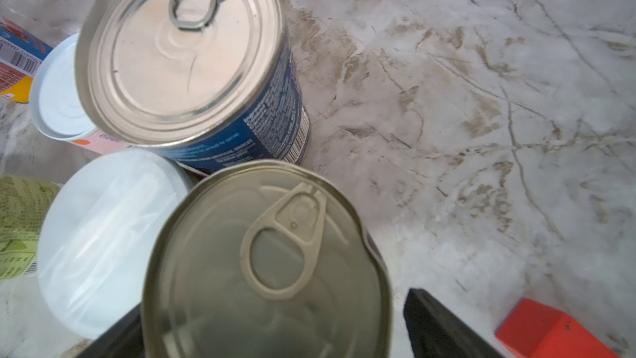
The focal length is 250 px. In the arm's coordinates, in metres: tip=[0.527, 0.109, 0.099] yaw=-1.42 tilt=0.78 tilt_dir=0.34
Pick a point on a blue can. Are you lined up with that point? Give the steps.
Blue can: at (187, 45)
Where the gripper would land if lowered vertically: (292, 302)
Error right in the image ≈ -0.037 m
Error up in the image ≈ 0.090 m
Image right, in the arm's axes = (cos(yaw), sin(yaw)) = (cos(-1.42), sin(-1.42)) = (0.150, -0.989)
Image up, in the arm's axes = (-sin(yaw), cos(yaw)) = (0.989, 0.150)
Move = error right × image right + error up × image up = -0.037 × (0.150, -0.989) + 0.090 × (0.989, 0.150) = (0.083, 0.050) m
New position = tip + move = (0.527, 0.109) + (0.083, 0.050) = (0.610, 0.159) m
Length of the move = √(0.083² + 0.050²) = 0.097 m
Lined up (within 0.02 m)? 0.097 ≥ 0.02, so no
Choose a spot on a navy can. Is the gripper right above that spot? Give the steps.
Navy can: at (267, 274)
Where the gripper would land if lowered vertically: (292, 302)
Error right in the image ≈ -0.001 m
Error up in the image ≈ 0.012 m
Image right, in the arm's axes = (cos(yaw), sin(yaw)) = (cos(-1.42), sin(-1.42)) = (0.150, -0.989)
Image up, in the arm's axes = (-sin(yaw), cos(yaw)) = (0.989, 0.150)
Move = error right × image right + error up × image up = -0.001 × (0.150, -0.989) + 0.012 × (0.989, 0.150) = (0.012, 0.003) m
New position = tip + move = (0.527, 0.109) + (0.012, 0.003) = (0.539, 0.112) m
Length of the move = √(0.012² + 0.003²) = 0.012 m
Lined up (within 0.02 m)? 0.012 < 0.02, so yes
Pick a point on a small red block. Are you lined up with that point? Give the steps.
Small red block: at (561, 343)
Where the gripper would land if lowered vertically: (292, 302)
Error right in the image ≈ 0.120 m
Error up in the image ≈ -0.021 m
Image right, in the arm's axes = (cos(yaw), sin(yaw)) = (cos(-1.42), sin(-1.42)) = (0.150, -0.989)
Image up, in the arm's axes = (-sin(yaw), cos(yaw)) = (0.989, 0.150)
Move = error right × image right + error up × image up = 0.120 × (0.150, -0.989) + (-0.021) × (0.989, 0.150) = (-0.003, -0.122) m
New position = tip + move = (0.527, 0.109) + (-0.003, -0.122) = (0.524, -0.013) m
Length of the move = √((-0.003)² + (-0.122)²) = 0.122 m
Lined up (within 0.02 m)? 0.122 ≥ 0.02, so no
